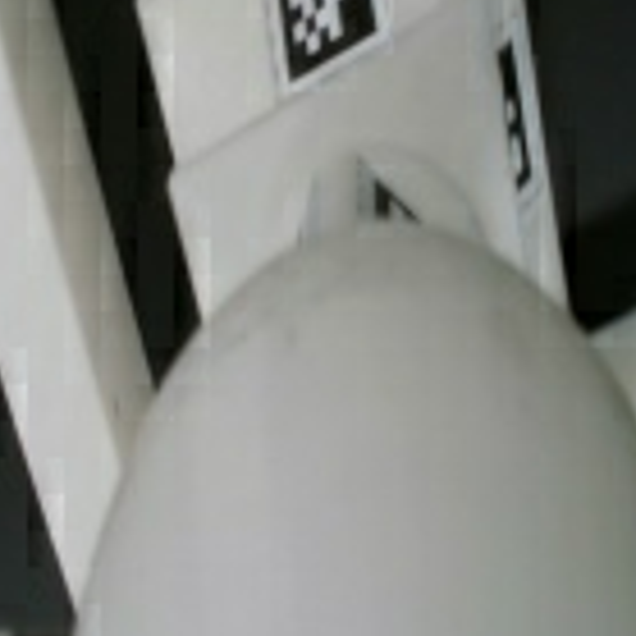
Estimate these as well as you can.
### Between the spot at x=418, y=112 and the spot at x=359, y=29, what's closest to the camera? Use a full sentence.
Between the spot at x=418, y=112 and the spot at x=359, y=29, the one closer to the camera is the spot at x=418, y=112.

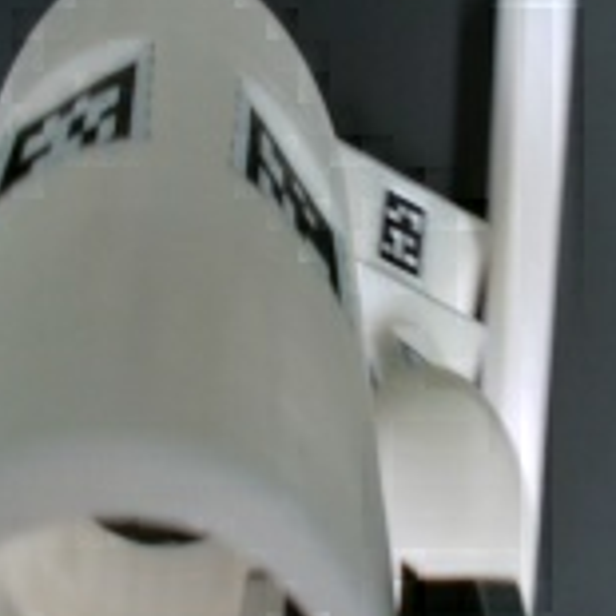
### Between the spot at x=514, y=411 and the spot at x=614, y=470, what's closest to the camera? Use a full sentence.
Between the spot at x=514, y=411 and the spot at x=614, y=470, the one closer to the camera is the spot at x=514, y=411.

